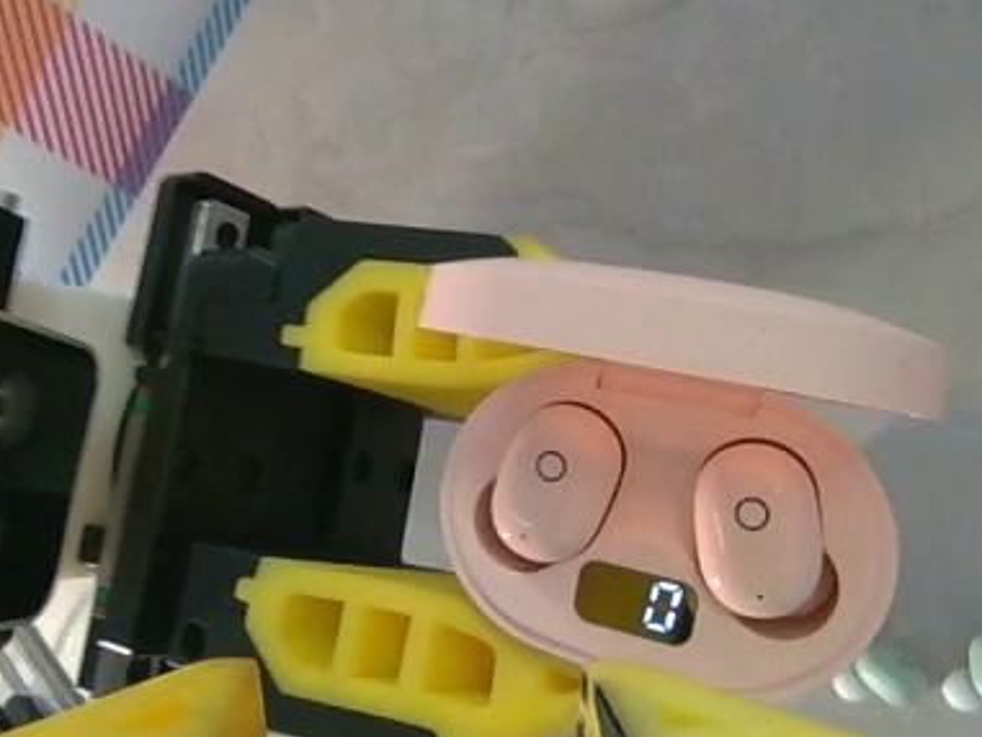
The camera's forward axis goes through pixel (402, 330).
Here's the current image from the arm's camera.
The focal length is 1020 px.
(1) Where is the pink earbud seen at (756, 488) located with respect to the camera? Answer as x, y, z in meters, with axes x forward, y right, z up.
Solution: (0.122, 0.043, -0.019)
